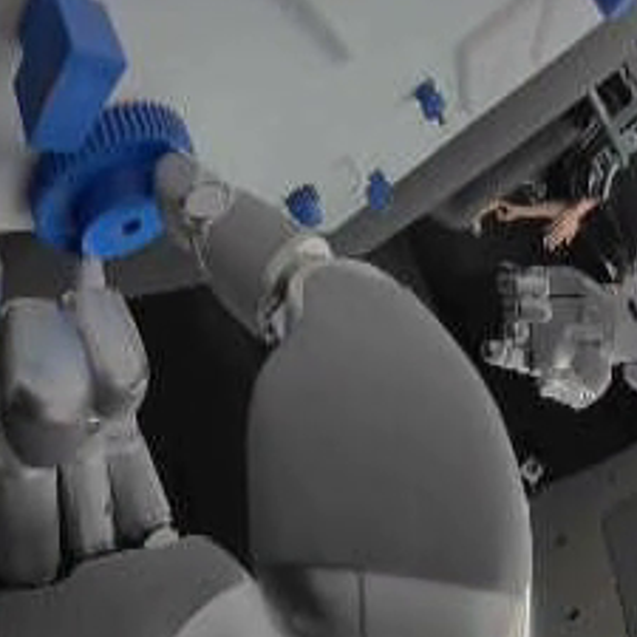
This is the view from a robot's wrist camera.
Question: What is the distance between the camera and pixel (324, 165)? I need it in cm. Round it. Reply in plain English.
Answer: From the viewpoint of this photo, pixel (324, 165) is 24 cm away.

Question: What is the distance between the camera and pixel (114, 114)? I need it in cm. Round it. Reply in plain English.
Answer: From the viewpoint of this photo, pixel (114, 114) is 9 cm away.

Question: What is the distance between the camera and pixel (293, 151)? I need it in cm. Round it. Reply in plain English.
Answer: From the viewpoint of this photo, pixel (293, 151) is 20 cm away.

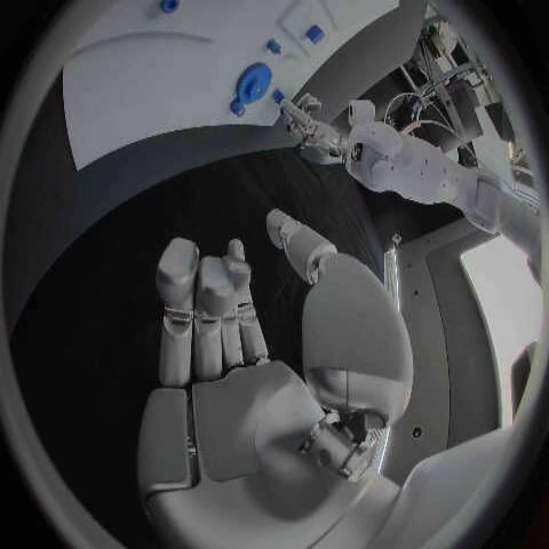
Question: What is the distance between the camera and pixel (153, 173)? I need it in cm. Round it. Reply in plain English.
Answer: From the viewpoint of this photo, pixel (153, 173) is 19 cm away.

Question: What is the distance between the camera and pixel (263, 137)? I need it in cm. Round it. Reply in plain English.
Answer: From the viewpoint of this photo, pixel (263, 137) is 37 cm away.

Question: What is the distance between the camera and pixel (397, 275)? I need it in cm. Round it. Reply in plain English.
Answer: From the viewpoint of this photo, pixel (397, 275) is 243 cm away.

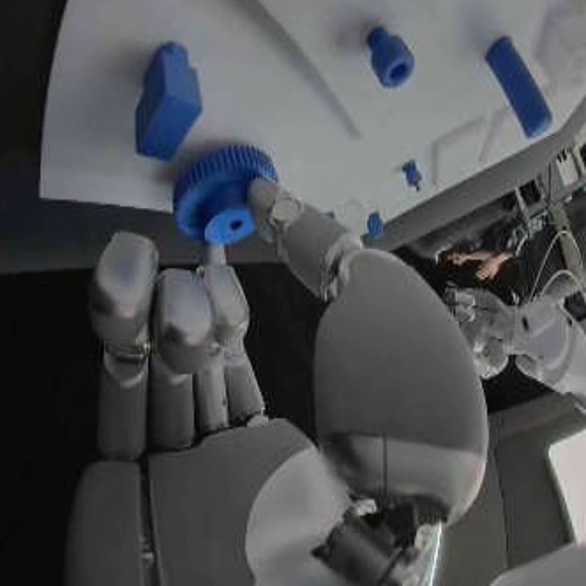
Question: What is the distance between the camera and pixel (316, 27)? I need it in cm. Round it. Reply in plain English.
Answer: From the viewpoint of this photo, pixel (316, 27) is 6 cm away.

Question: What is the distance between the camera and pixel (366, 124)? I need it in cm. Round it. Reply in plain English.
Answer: From the viewpoint of this photo, pixel (366, 124) is 12 cm away.

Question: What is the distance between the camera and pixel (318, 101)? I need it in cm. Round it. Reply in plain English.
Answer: From the viewpoint of this photo, pixel (318, 101) is 10 cm away.

